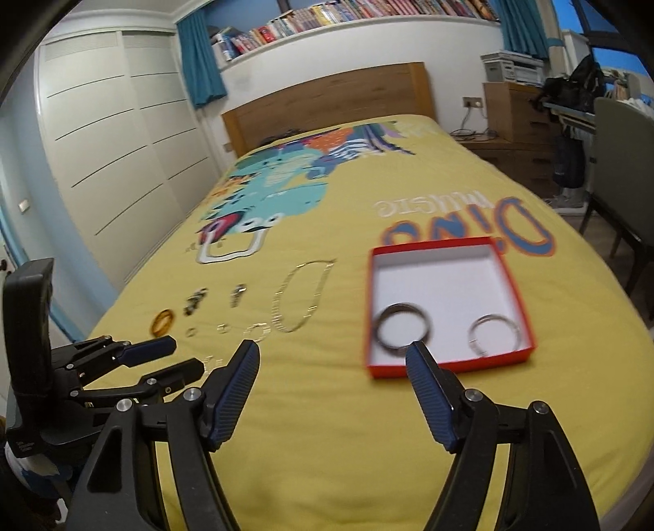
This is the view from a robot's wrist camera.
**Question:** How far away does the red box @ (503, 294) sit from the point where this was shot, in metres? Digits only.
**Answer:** 0.302

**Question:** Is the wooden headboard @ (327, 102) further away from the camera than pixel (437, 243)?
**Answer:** Yep.

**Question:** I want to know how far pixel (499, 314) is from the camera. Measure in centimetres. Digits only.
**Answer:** 28.6

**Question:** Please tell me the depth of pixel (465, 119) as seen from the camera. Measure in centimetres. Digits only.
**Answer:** 142.9

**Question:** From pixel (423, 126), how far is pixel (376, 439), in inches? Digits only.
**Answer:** 57.5

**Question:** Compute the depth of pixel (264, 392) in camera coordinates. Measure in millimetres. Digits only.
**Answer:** 297

